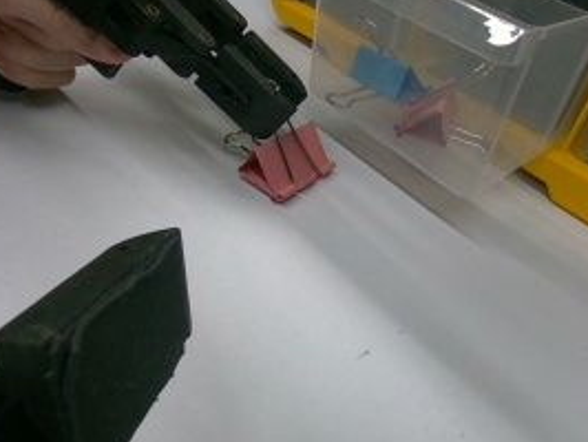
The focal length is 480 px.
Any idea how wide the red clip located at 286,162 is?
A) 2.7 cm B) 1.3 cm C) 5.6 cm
A
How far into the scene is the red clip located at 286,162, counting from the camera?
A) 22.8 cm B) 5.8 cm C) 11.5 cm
A
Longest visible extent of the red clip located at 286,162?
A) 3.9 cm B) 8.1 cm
A
